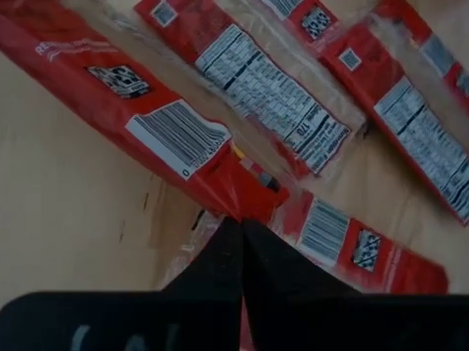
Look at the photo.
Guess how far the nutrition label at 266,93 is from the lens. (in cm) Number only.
20.0

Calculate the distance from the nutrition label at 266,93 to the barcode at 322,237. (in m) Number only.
0.096

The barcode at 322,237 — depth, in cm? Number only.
18.8

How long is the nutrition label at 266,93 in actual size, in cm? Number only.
10.6

